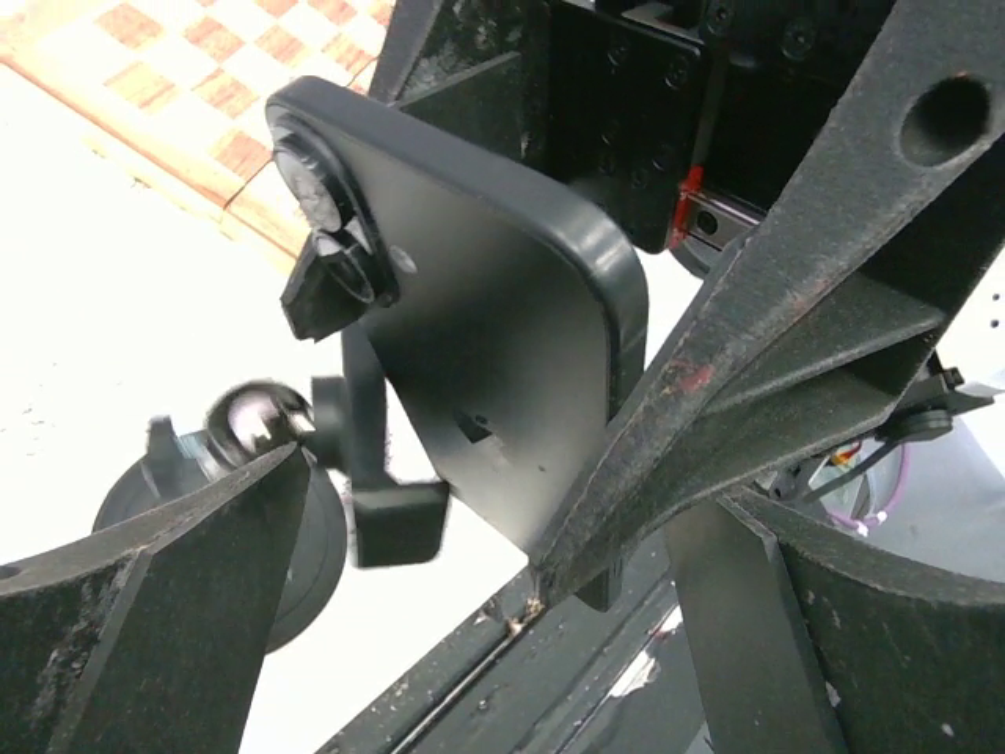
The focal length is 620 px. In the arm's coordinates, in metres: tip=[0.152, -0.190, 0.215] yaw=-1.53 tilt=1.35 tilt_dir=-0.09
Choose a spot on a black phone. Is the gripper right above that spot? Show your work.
Black phone: at (507, 329)
Going straight down, the gripper lands at: (480, 462)
Offset right in the image ≈ -0.026 m (as if seen from straight overhead; perspective puts the point's pixel right of the landing spot)
Offset up in the image ≈ -0.002 m
Image right, in the arm's axes = (cos(yaw), sin(yaw)) = (cos(-1.53), sin(-1.53)) = (0.041, -0.999)
Image up, in the arm's axes = (-sin(yaw), cos(yaw)) = (0.999, 0.041)
Move = offset right × image right + offset up × image up = -0.026 × (0.041, -0.999) + (-0.002) × (0.999, 0.041) = (-0.003, 0.026) m
Target = tip + move = (0.152, -0.190) + (-0.003, 0.026) = (0.149, -0.164) m
Length of the move = √((-0.003)² + 0.026²) = 0.026 m
Lined up (within 0.02 m)? 0.026 ≥ 0.02, so no
